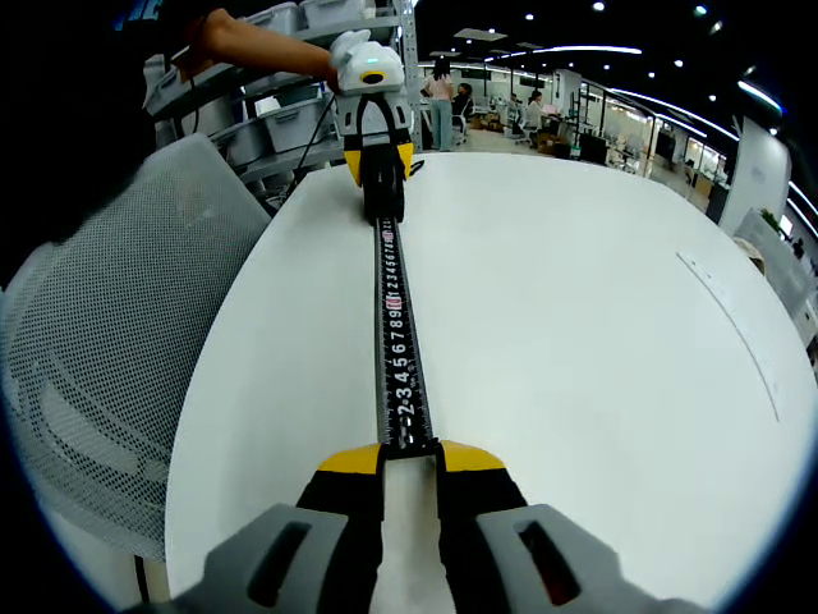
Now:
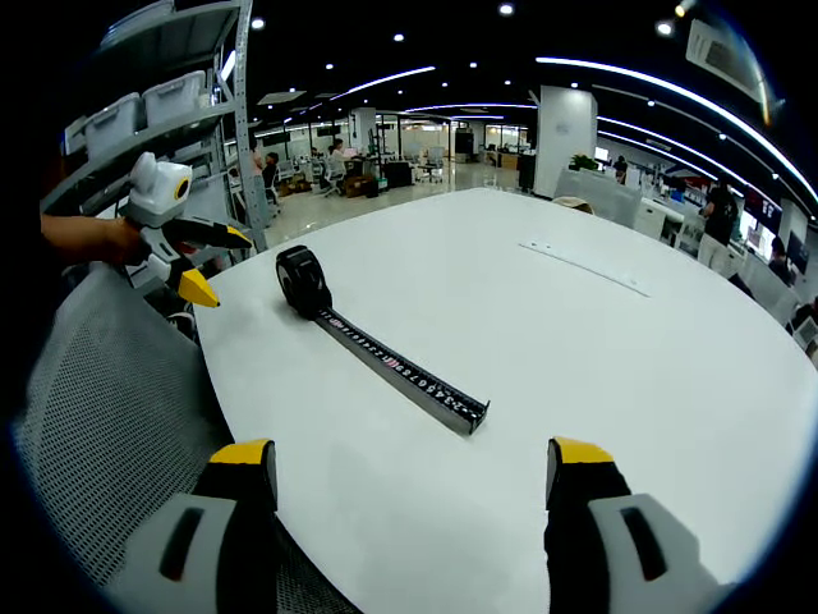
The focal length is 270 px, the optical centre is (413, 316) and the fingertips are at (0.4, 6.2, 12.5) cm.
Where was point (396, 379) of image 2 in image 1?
[381, 323]
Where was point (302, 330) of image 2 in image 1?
[355, 234]
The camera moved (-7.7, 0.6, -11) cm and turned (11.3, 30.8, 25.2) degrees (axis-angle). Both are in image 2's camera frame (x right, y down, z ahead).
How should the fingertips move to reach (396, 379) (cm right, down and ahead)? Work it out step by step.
Match in image 1: (381, 323)
Lens distortion: small
With the camera's turn undone = (381, 323) rotated by (-11.3, -30.8, -25.2) degrees = (229, 440)
Parallax in x = 229 - 396 = -167 px
Pixels from centre = 229 - 413 = -184 px
Depth = (focal length * move right - pixels from centre * move ahead) / parallax = (270 * (-7.7) - (-184) * (-11)) / (-167) = (-2079 - 2024) / (-167) = -4103 / (-167) = 24.6 cm
Right of the camera = (x - centre x) * depth / focal length = (396 - 413) * 24.6 / 270 = -1.5 cm
Down from the camera = (y - centre y) * depth / focal length = (379 - 316) * 24.6 / 270 = 5.7 cm
Offset = (right, down, depth) - fingertips = (-1.5, 5.7, 24.6) - (0.4, 6.2, 12.5) = (-1.9, -0.5, 12.1) cm
Is that point where the fingertips would close? no
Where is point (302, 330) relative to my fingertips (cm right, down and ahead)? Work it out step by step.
Match in image 1: (355, 234)
Lens distortion: small
With the camera's turn undone = (355, 234) rotated by (-11.3, -30.8, -25.2) degrees = (141, 352)
Parallax in x = 141 - 302 = -161 px
Pixels from centre = 141 - 413 = -272 px
Depth = (focal length * move right - pixels from centre * move ahead) / parallax = (270 * (-7.7) - (-272) * (-11)) / (-161) = (-2079 - 2992) / (-161) = -5071 / (-161) = 31.5 cm
Right of the camera ~ -13.8 cm
Down from the camera ~ 1.8 cm
Offset = (right, down, depth) - fingertips = (-13.8, 1.8, 31.5) - (0.4, 6.2, 12.5) = (-14.2, -4.4, 19.0) cm
Is that point where the fingertips would close? no
